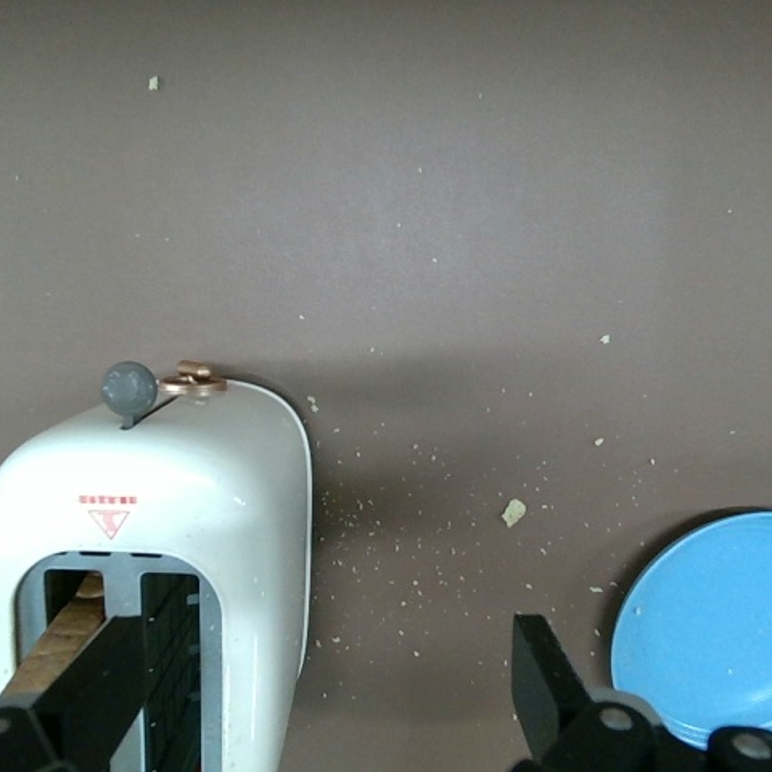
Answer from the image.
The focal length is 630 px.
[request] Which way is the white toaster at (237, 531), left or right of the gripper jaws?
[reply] Left.
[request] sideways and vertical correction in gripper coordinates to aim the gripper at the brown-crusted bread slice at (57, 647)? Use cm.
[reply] Left 11.6 centimetres and down 4.8 centimetres.
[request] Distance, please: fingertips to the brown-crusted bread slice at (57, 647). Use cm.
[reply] 14.9 centimetres.
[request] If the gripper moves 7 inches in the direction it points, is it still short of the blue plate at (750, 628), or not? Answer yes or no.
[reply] Yes.
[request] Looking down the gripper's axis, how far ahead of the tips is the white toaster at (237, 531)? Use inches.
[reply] 3.8 inches.
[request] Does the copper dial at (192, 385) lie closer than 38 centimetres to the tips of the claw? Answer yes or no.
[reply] Yes.
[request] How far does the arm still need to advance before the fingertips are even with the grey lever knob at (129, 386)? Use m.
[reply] 0.107 metres.
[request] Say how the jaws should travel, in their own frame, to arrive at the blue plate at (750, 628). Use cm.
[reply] Right 28.1 centimetres, down 13.0 centimetres and forward 26.7 centimetres.
